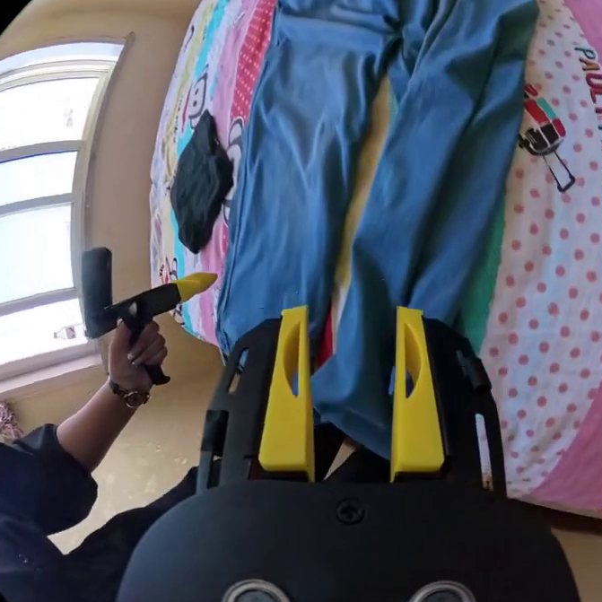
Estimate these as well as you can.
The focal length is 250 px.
Under 7 centimetres from the camera, the spot at pixel x=496, y=388? (Y/N) N
Let me check the distance from the spot at pixel x=504, y=304 to the spot at pixel x=496, y=388. 7.4 centimetres
Guess how far the spot at pixel x=233, y=244 is from the lens. 42.5 centimetres
Find the depth of the spot at pixel x=386, y=99. 20.5 centimetres
